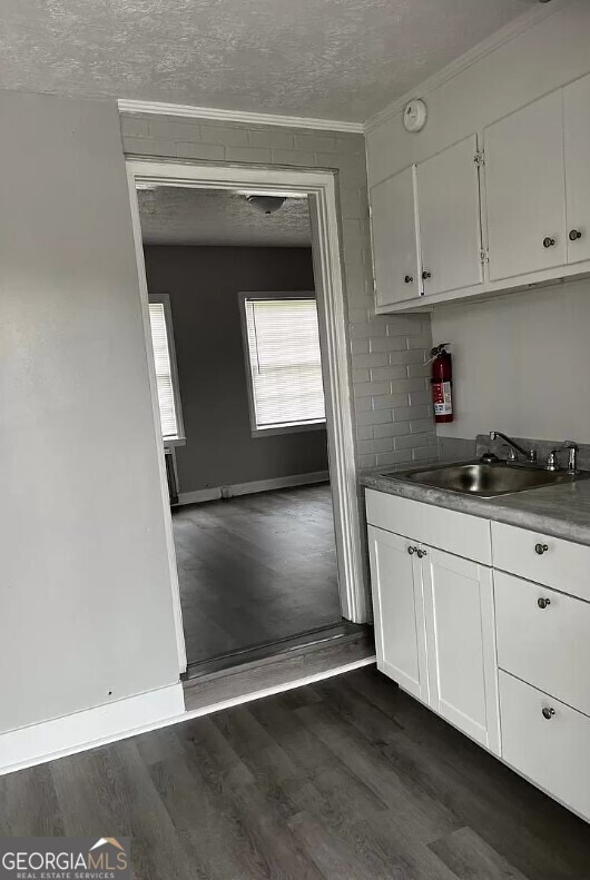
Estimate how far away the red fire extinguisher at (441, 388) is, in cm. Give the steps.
Opposite edges: (440, 344), (443, 423)
True size ≈ 37.5 cm
Apparent size = √((443 - 440)² + (423 - 344)²) = 79 px
Focal length ≈ 670 px
Distance from the camera = focal length · true size / apparent size = 670 · 37.5 / 79 = 318.0 cm
